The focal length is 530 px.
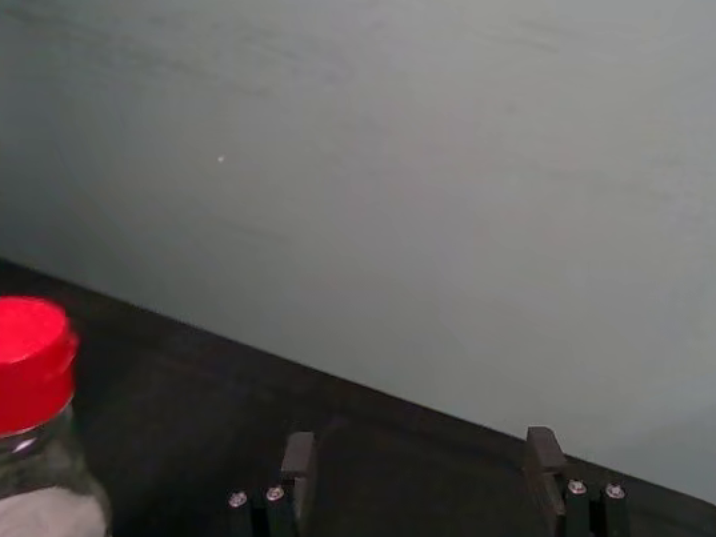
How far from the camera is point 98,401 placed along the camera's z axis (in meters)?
0.36

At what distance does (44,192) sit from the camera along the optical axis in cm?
81.4

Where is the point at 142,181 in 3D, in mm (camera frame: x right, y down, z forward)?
(-307, -124, 757)

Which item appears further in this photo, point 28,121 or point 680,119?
point 28,121

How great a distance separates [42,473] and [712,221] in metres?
0.65

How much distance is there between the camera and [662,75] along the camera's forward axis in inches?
20.64

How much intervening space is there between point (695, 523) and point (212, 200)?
2.102ft

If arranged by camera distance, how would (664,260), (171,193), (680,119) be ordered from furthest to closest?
(171,193), (664,260), (680,119)

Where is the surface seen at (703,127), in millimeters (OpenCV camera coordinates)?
(367, -150, 533)

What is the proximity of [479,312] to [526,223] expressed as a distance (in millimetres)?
138

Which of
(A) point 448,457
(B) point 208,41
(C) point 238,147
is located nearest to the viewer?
(A) point 448,457

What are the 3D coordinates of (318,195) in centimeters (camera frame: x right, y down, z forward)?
(-5.2, -9.6, 68.9)

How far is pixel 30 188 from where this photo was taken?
32.25 inches

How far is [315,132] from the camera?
0.66m

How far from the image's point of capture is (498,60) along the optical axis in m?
0.56

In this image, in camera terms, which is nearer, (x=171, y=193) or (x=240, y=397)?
(x=240, y=397)

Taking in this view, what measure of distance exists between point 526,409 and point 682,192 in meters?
0.36

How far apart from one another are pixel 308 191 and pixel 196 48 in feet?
0.73

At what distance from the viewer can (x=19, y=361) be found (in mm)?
127

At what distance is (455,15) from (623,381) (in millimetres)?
506

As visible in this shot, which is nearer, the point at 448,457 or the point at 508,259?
the point at 448,457

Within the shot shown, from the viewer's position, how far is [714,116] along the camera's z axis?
526mm

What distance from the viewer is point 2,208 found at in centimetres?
84.9
